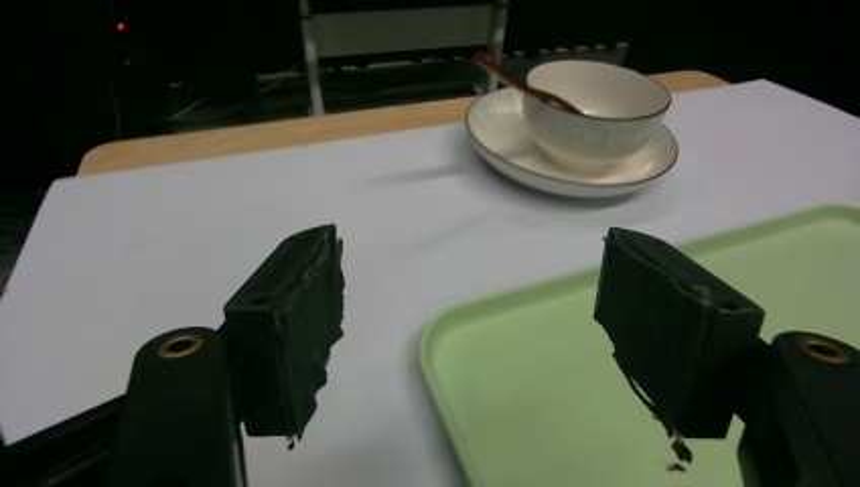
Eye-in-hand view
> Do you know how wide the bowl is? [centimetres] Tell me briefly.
The width of the bowl is 10.3 cm.
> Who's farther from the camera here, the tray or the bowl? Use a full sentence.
Seen from the camera, of the tray and the bowl the further one is the bowl.
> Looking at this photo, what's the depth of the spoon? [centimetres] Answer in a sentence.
The camera's distance to the spoon comes out to 32.8 cm.
